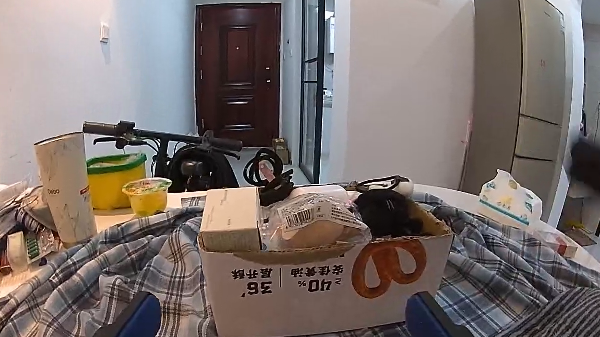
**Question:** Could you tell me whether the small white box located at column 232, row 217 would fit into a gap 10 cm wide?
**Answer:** Yes

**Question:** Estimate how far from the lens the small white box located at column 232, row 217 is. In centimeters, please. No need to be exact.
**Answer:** ~21 cm

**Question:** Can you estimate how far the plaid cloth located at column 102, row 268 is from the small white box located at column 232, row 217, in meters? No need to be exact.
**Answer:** ~0.20 m

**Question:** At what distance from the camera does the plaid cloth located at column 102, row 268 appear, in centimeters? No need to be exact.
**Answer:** ~29 cm

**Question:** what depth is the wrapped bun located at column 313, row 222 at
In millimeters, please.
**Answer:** ~220 mm

